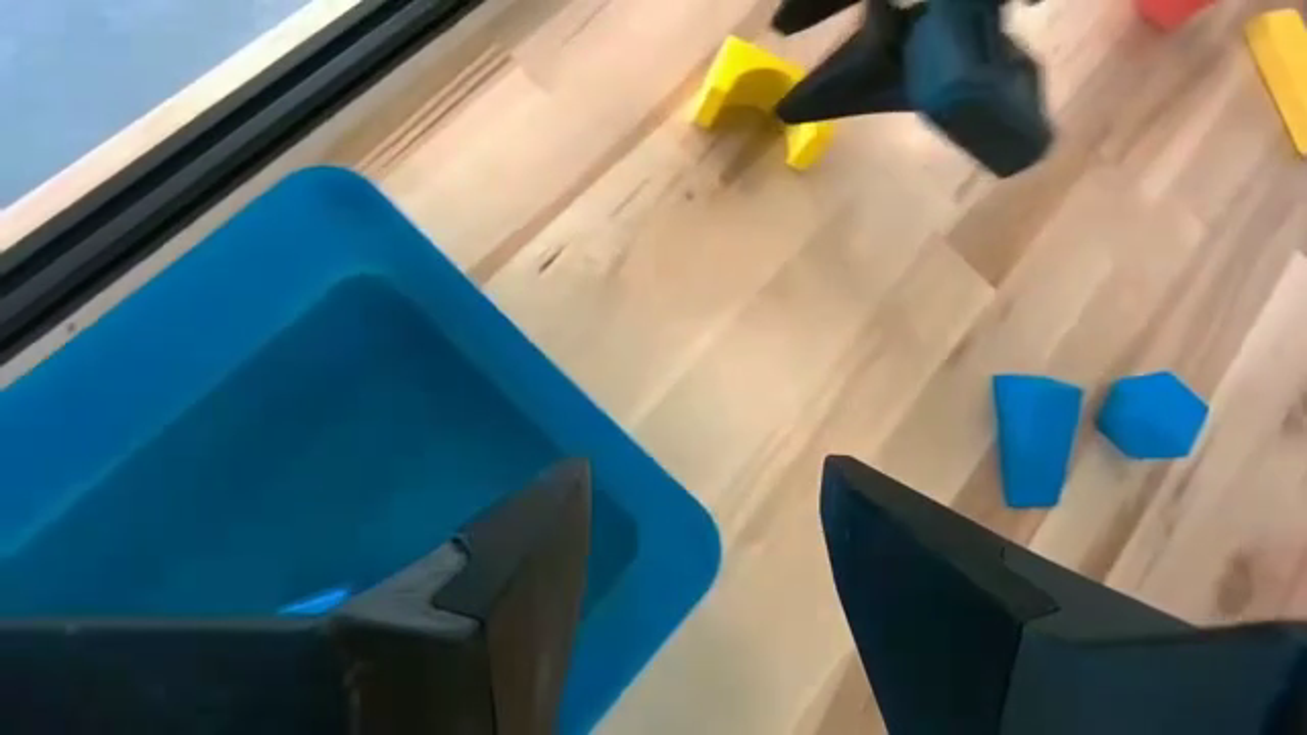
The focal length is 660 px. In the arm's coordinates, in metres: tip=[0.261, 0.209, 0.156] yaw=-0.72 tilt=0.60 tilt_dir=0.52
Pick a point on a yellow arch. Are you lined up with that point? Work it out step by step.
Yellow arch: pixel (750, 80)
Where the gripper would land if lowered straight down: (595, 508)
Offset right in the image ≈ 0.066 m
Offset up in the image ≈ 0.193 m
Image right, in the arm's axes = (cos(yaw), sin(yaw)) = (cos(-0.72), sin(-0.72)) = (0.752, -0.659)
Image up, in the arm's axes = (-sin(yaw), cos(yaw)) = (0.659, 0.752)
Move = offset right * image right + offset up * image up = 0.066 * (0.752, -0.659) + 0.193 * (0.659, 0.752) = (0.177, 0.102) m
Goal = tip + move = (0.261, 0.209) + (0.177, 0.102) = (0.438, 0.311) m
Distance to move = sqrt(0.177^2 + 0.102^2) = 0.204 m
Lined up (within 0.02 m)? 0.204 >= 0.02, so no
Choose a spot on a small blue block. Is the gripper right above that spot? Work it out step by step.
Small blue block: pixel (1036, 401)
Where the gripper would land if lowered straight down: (595, 508)
Offset right in the image ≈ 0.204 m
Offset up in the image ≈ 0.049 m
Image right, in the arm's axes = (cos(yaw), sin(yaw)) = (cos(-0.72), sin(-0.72)) = (0.752, -0.659)
Image up, in the arm's axes = (-sin(yaw), cos(yaw)) = (0.659, 0.752)
Move = offset right * image right + offset up * image up = 0.204 * (0.752, -0.659) + 0.049 * (0.659, 0.752) = (0.186, -0.098) m
Goal = tip + move = (0.261, 0.209) + (0.186, -0.098) = (0.447, 0.111) m
Distance to move = sqrt(0.186^2 + (-0.098)^2) = 0.210 m
Lined up (within 0.02 m)? 0.210 >= 0.02, so no
